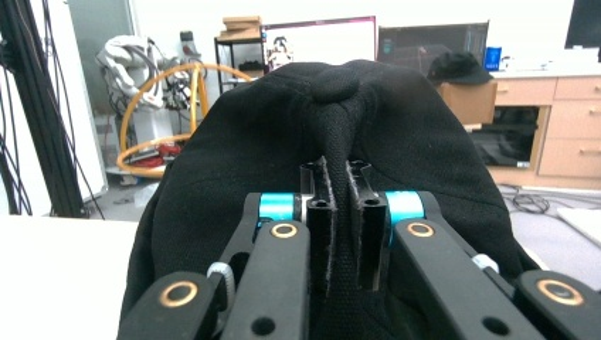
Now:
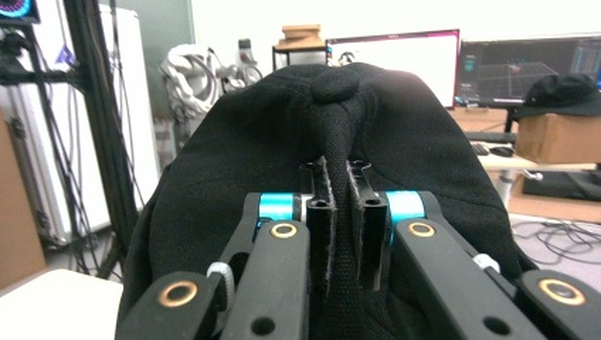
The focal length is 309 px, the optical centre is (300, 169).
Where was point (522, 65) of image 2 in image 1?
[428, 47]
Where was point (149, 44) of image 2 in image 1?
[84, 37]
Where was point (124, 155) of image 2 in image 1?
[63, 136]
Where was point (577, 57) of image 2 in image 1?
[468, 39]
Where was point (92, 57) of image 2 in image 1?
[22, 37]
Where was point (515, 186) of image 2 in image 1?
hidden
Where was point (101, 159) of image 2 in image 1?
[39, 141]
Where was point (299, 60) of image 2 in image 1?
[242, 51]
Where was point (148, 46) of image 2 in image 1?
[82, 39]
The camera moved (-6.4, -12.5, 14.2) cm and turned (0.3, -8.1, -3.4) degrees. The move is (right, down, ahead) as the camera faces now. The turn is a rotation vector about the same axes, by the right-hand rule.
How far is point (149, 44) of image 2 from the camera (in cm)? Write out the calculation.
Match in image 1: (84, 37)
Lens distortion: small
With the camera's turn undone = (84, 37) rotated by (-0.3, 8.1, 3.4) degrees = (151, 39)
Shift in y = 39 - 44 = -5 px, too small to triangulate
Depth ≈ 265.1 cm
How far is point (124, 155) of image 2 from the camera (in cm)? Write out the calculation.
Match in image 1: (63, 136)
Lens distortion: small
With the camera's turn undone = (63, 136) rotated by (-0.3, 8.1, 3.4) degrees = (128, 129)
Shift in y = 129 - 155 = -26 px
Pixels from centre = 129 - 169 = -40 px
Depth = (focal length · move down - pixels from centre · move ahead) / shift = (309 · (-12.5) - (-40) · 14.2) / (-26) = (-3862.5 - (-568)) / (-26) = -3294.5 / (-26) = 126.7 cm
